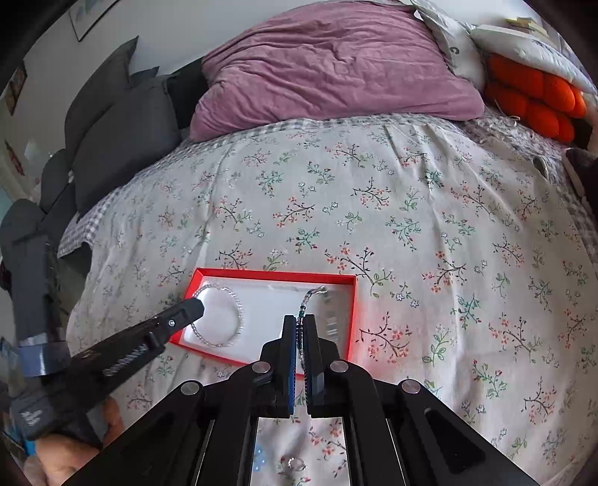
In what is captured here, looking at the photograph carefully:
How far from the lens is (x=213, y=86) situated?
1.576ft

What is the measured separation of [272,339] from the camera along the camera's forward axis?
206 mm

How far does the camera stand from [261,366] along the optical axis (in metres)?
0.08

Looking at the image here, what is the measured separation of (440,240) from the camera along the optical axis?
0.25 metres

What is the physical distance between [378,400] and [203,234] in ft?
1.17

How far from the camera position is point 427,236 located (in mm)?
256

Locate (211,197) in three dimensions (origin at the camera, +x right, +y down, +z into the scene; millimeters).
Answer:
(-154, -115, 371)

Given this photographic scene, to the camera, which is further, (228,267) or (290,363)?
(228,267)

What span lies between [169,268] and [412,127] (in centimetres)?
50.7

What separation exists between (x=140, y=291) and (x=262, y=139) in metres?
0.37

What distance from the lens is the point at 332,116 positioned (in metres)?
0.46

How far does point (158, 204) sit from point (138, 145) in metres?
0.41

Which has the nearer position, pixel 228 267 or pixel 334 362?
pixel 334 362

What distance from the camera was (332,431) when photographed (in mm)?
169

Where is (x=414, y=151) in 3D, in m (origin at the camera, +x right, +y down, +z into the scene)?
(0.188, -0.183, 0.313)

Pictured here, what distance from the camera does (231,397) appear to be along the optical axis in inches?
2.45

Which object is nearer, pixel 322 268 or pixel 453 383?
pixel 453 383
